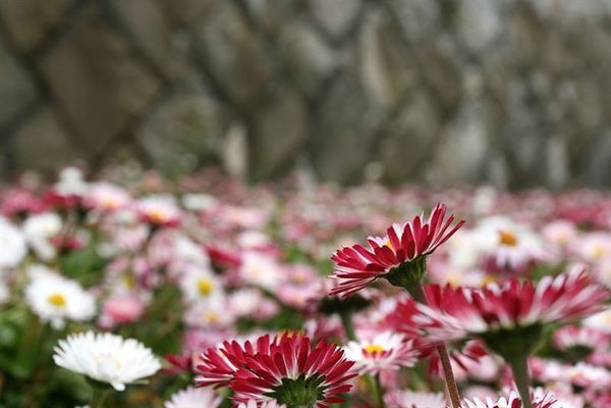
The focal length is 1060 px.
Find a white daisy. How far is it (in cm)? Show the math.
Location: (106, 358)
Opposite edges: (55, 349), (160, 367)
Size in the image = √((160 − 55)² + (367 − 349)²) = 107 px
Physical size ≈ 3.4 cm
Distance from the camera = focal length × physical size / size in the image = 1060 × 3.4 / 107 = 33.7 cm
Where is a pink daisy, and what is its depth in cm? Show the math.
Location: (391, 250)
Opposite edges: (331, 291), (463, 221)
Size in the image = √((463 − 331)² + (291 − 221)²) = 149 px
Physical size ≈ 4.1 cm
Distance from the camera = focal length × physical size / size in the image = 1060 × 4.1 / 149 = 29.2 cm
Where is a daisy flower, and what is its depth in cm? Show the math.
Location: (507, 306)
Opposite edges: (413, 318), (607, 292)
Size in the image = √((607 − 413)² + (318 − 292)²) = 196 px
Physical size ≈ 4.6 cm
Distance from the camera = focal length × physical size / size in the image = 1060 × 4.6 / 196 = 24.9 cm
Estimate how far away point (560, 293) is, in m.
0.241
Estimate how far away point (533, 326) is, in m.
0.251
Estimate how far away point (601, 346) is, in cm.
49.1
